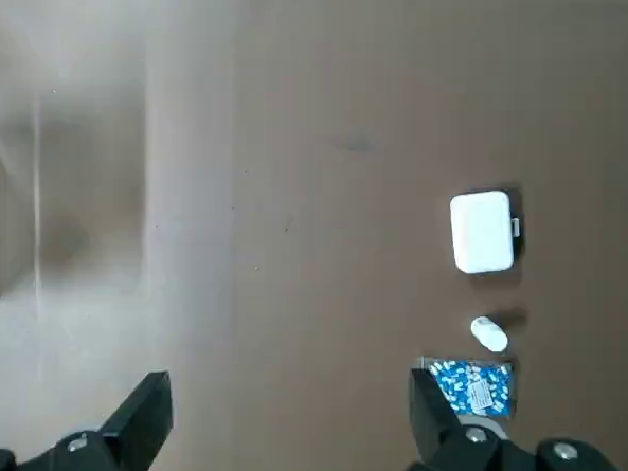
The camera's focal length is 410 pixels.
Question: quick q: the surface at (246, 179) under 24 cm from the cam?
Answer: no

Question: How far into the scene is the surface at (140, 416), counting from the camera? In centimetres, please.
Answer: Approximately 11.6 cm.

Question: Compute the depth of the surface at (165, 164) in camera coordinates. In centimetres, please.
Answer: Close to 59.0 cm.

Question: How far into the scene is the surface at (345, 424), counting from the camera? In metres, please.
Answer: That's 0.625 m.

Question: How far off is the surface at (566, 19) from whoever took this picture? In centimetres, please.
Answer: Estimated at 54.5 cm.

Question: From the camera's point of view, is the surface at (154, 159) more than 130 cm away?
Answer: no

